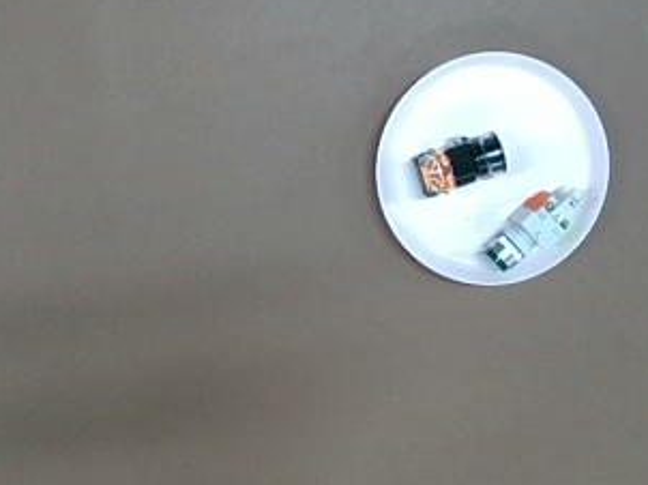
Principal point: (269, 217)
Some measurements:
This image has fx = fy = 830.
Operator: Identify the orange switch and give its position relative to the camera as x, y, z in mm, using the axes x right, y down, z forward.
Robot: (148, -42, 649)
